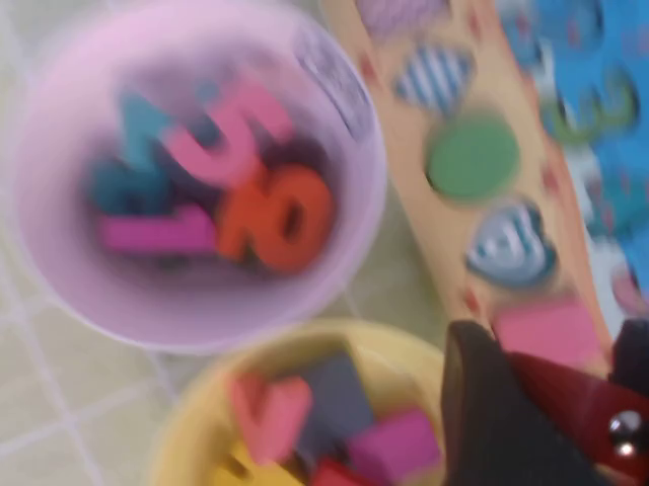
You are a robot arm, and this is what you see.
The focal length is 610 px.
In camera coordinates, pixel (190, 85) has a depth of 0.233 m.
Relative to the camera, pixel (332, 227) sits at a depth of 0.232 m.
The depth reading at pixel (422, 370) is 0.241 m.
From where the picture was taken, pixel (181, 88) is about 0.233 m away.
